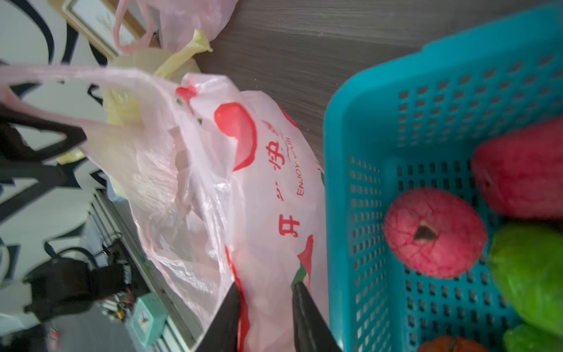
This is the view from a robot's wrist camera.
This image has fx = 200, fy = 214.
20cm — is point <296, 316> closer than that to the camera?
Yes
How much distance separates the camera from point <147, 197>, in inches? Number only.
9.5
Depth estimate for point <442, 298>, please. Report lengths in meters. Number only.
0.179
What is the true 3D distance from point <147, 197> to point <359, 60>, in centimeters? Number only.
30.5
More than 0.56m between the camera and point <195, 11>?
No
